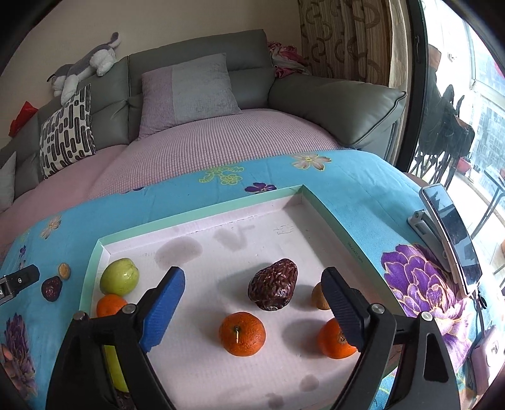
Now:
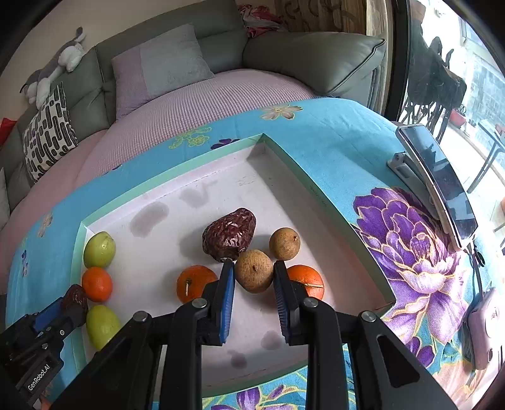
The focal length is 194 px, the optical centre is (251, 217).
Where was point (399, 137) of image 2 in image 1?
[421, 197]
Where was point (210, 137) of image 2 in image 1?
[244, 178]
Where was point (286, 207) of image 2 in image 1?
[323, 260]
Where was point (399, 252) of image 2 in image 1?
[417, 302]
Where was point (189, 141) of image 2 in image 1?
[221, 178]
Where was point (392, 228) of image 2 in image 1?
[412, 281]
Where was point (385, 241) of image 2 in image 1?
[406, 293]
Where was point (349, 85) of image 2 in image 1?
[372, 138]
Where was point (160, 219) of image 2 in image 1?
[192, 256]
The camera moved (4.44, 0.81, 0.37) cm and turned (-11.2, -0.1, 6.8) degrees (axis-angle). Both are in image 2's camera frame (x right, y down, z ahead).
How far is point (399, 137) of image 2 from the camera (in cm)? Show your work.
Same point in image 1: (421, 197)
Lens distortion: too large to triangulate
Depth by eye: about 16.6 cm
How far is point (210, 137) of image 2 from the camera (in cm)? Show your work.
Same point in image 1: (244, 178)
Lens distortion: too large to triangulate
Depth by eye: about 29.7 cm
